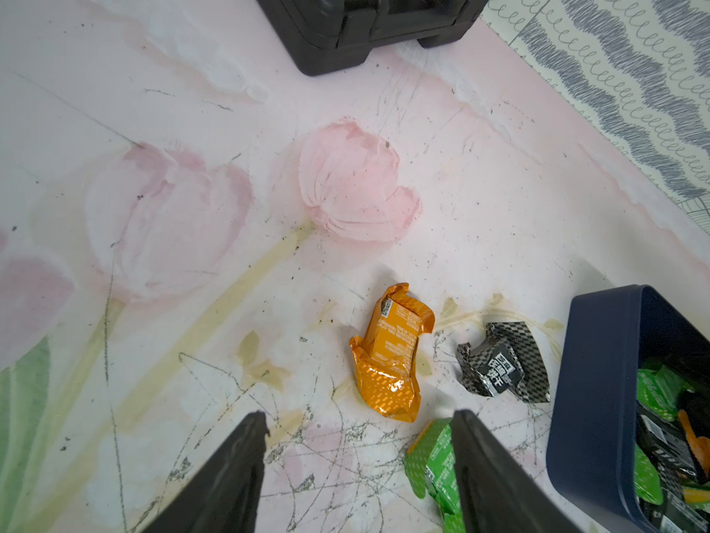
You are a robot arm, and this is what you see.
Question: Given a 0.1 m finger opening, is the black packet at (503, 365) narrow enough?
A) Yes
B) No
Answer: A

Question: In which horizontal direction must the black packet be translated to be centred in the frame?
A) right
B) left
Answer: B

Question: Considering the location of the orange wrapper at (402, 317), what displacement along the camera's left/right, up/down and forward/back would the black packet at (503, 365) need to reach it?
A) right 0.08 m, up 0.04 m, back 0.02 m
B) left 0.08 m, down 0.04 m, back 0.02 m
C) right 0.08 m, down 0.04 m, back 0.02 m
D) left 0.08 m, up 0.04 m, back 0.02 m
Answer: D

